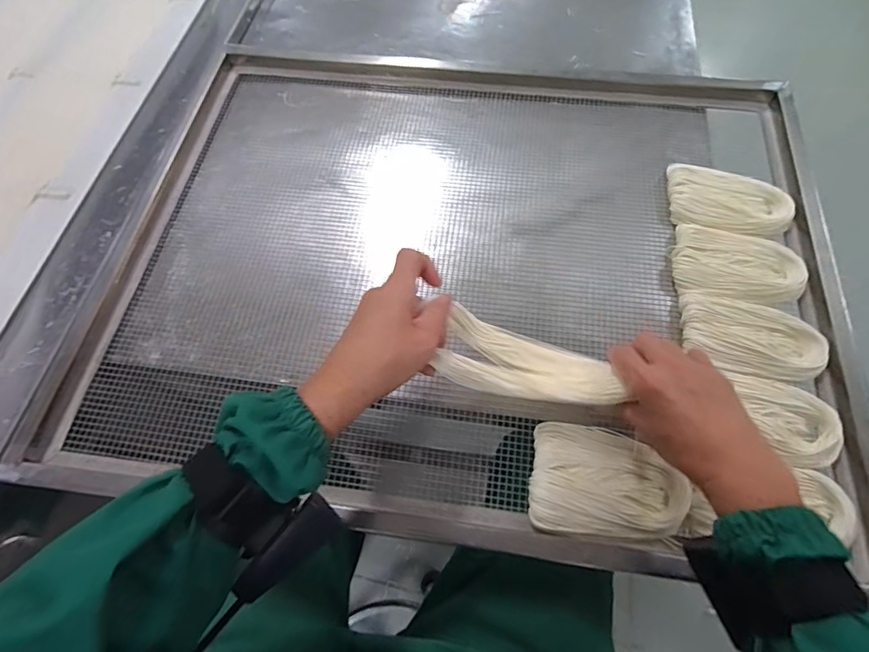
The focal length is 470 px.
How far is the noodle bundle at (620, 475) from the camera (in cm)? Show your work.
Endpoints: (528, 488), (691, 488)
Physical span ~ 14.9 cm
Span in the image = 691 - 528 = 163 px
Depth = focal length * physical span / span in the image = 470 * 14.9 / 163 = 43.0 cm
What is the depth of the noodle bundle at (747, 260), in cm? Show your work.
Endpoints: (670, 255), (808, 278)
Physical span ~ 15.5 cm
Span in the image = sqrt((808 - 670)**2 + (278 - 255)**2) = 140 px
Depth = focal length * physical span / span in the image = 470 * 15.5 / 140 = 52.0 cm
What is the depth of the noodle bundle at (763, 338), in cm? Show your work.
Endpoints: (681, 326), (829, 353)
Physical span ~ 15.4 cm
Span in the image = sqrt((829 - 681)**2 + (353 - 326)**2) = 150 px
Depth = focal length * physical span / span in the image = 470 * 15.4 / 150 = 48.3 cm
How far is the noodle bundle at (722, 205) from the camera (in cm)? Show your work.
Endpoints: (667, 193), (795, 210)
Physical span ~ 15.4 cm
Span in the image = sqrt((795 - 667)**2 + (210 - 193)**2) = 129 px
Depth = focal length * physical span / span in the image = 470 * 15.4 / 129 = 56.1 cm
